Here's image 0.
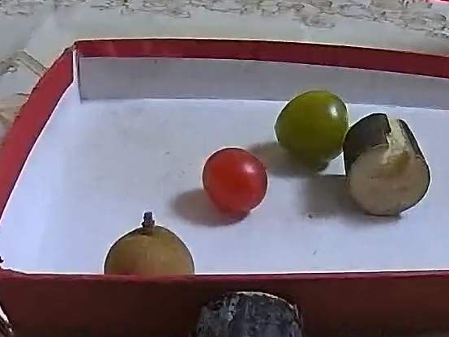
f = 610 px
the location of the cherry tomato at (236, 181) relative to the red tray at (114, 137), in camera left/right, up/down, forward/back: 61 millimeters right, 28 millimeters down and 56 millimeters back
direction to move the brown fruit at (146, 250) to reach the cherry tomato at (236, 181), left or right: right
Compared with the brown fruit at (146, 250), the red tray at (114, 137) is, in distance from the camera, farther.
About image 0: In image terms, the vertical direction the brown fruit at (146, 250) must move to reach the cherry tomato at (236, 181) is up.
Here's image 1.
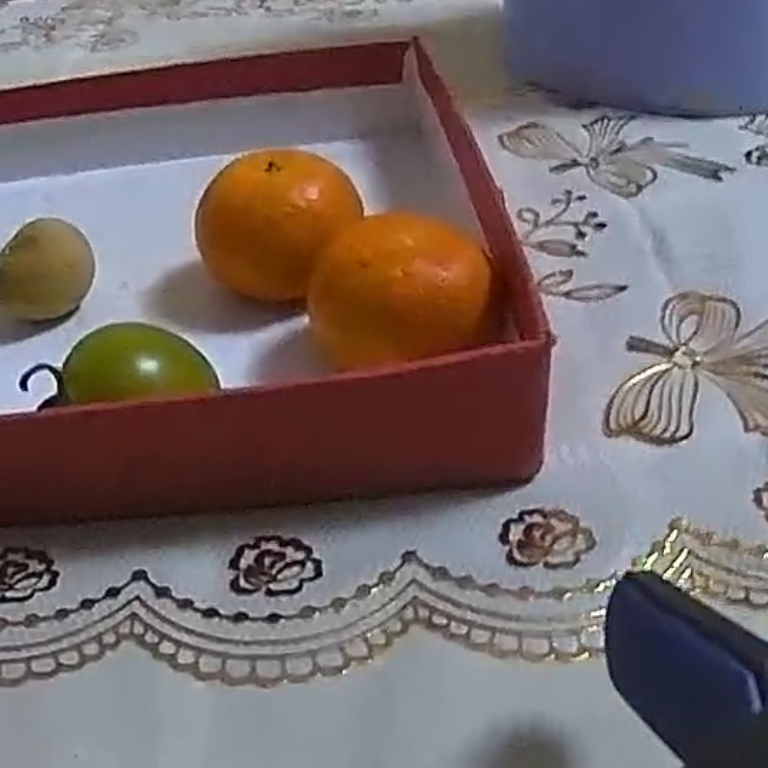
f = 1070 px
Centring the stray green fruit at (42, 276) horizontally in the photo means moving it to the right.
